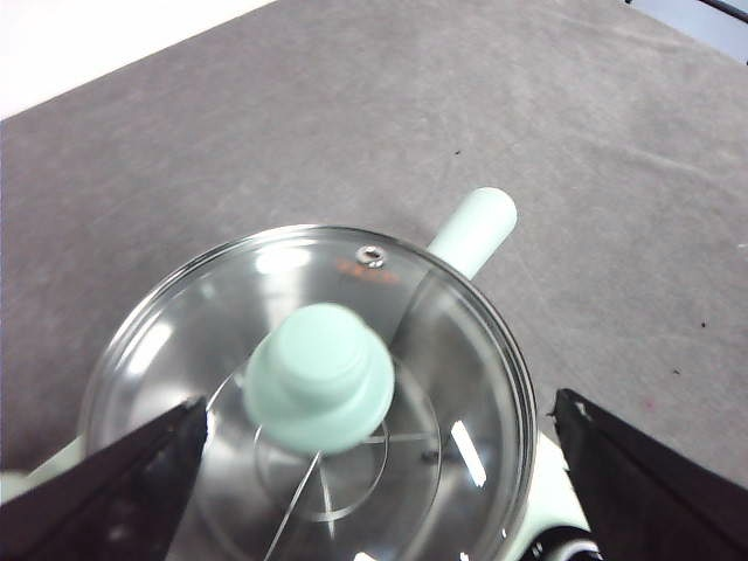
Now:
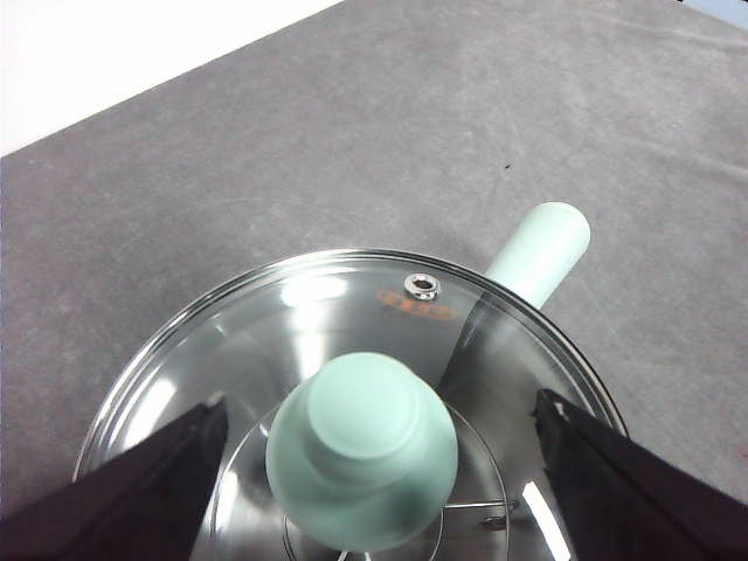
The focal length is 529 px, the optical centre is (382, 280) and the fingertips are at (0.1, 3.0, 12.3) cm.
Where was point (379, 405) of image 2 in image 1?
[334, 341]
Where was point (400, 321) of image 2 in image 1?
[354, 286]
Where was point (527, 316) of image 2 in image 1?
[457, 282]
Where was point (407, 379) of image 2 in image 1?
[355, 323]
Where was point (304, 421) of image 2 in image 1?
[276, 353]
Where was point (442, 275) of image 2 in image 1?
[388, 247]
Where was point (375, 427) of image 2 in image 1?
[331, 357]
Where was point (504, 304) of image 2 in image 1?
[439, 273]
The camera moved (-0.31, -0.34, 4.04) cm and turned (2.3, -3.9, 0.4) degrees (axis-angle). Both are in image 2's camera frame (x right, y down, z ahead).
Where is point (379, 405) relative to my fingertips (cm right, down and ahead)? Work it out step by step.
In image 1: (334, 341)
Lens distortion: small
With the camera's turn undone = (334, 341) rotated by (-2.3, 3.9, -0.4) degrees = (370, 363)
Disparity in y = 363 - 405 = -42 px
Pixels from centre = 363 - 280 = 83 px
Depth = (focal length · move down - pixels from centre · move ahead) / disparity = (529 · (-0.34) - 83 · 4.04) / (-42) = (-179.86 - 335.32) / (-42) = -515.18 / (-42) = 12.3 cm
Right of the camera = (x - centre x) · depth / focal length = (379 - 382) · 12.3 / 529 = -0.1 cm
Down from the camera = (y - centre y) · depth / focal length = (405 - 280) · 12.3 / 529 = 2.9 cm
From the fingertips = (right, down, depth) - fingertips = (-0.1, 2.9, 12.3) - (0.1, 3.0, 12.3) = (-0.2, -0.1, 0.0) cm
Between the fingers? yes
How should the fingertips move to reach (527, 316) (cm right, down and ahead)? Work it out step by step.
In image 1: (457, 282)
Lens distortion: small
With the camera's turn undone = (457, 282) rotated by (-2.3, 3.9, -0.4) degrees = (494, 303)
Disparity in x = 494 - 527 = -33 px
Pixels from centre = 494 - 382 = 112 px
Depth = (focal length · move right - pixels from centre · move ahead) / disparity = (529 · (-0.31) - 112 · 4.04) / (-33) = (-163.99 - 452.48) / (-33) = -616.47 / (-33) = 18.7 cm
Right of the camera = (x - centre x) · depth / focal length = (527 - 382) · 18.7 / 529 = 5.1 cm
Down from the camera = (y - centre y) · depth / focal length = (316 - 280) · 18.7 / 529 = 1.3 cm
From the fingertips = (right, down, depth) - fingertips = (5.1, 1.3, 18.7) - (0.1, 3.0, 12.3) = (5.0, -1.7, 6.4) cm
Between the fingers? no
